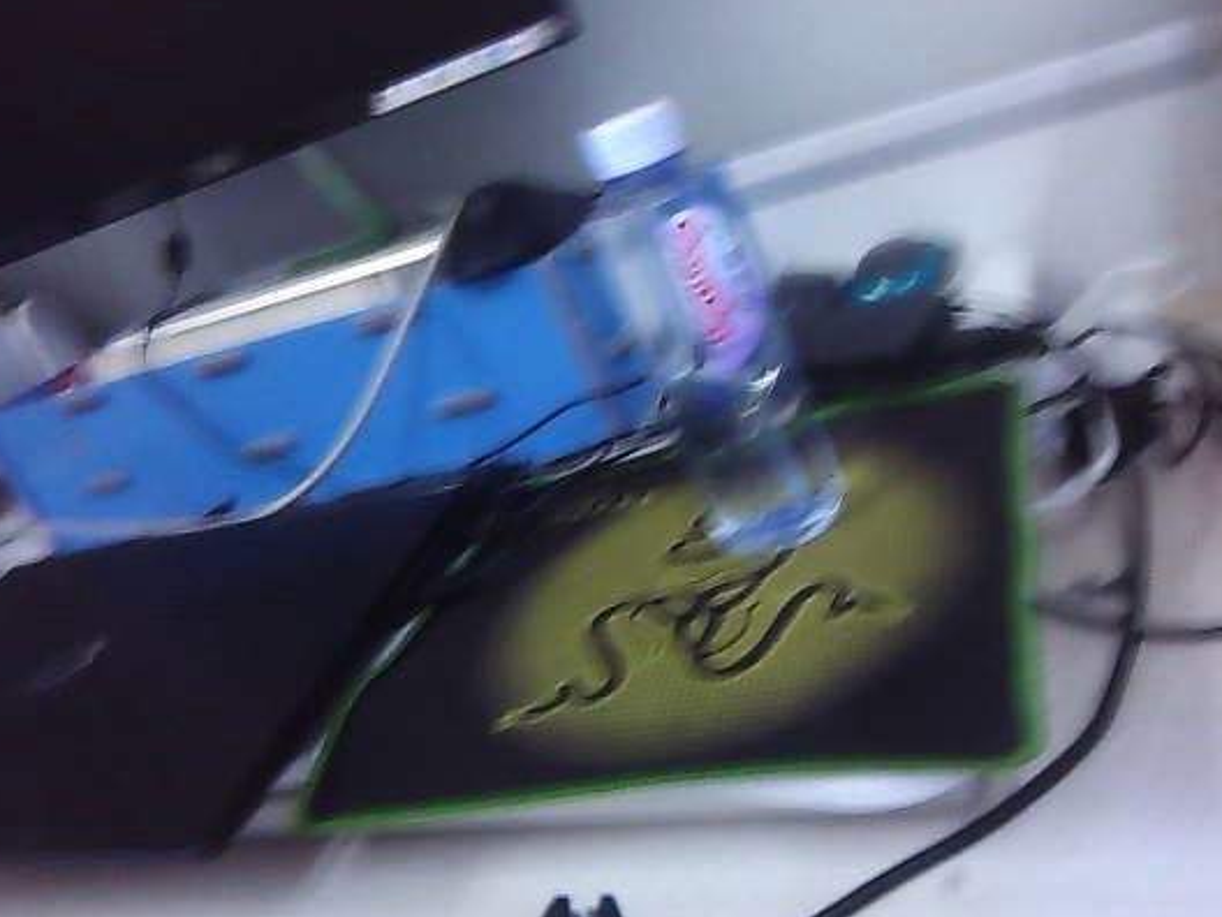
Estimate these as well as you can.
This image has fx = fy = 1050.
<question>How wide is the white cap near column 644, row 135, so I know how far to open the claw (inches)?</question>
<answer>The white cap near column 644, row 135 is approximately 0.8 in in width.</answer>
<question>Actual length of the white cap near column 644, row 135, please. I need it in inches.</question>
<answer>The real-world length of the white cap near column 644, row 135 comes to approximately 1.5 in.</answer>
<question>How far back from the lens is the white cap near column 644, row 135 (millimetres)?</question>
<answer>In this image, the depth of the white cap near column 644, row 135 is roughly 381 mm.</answer>
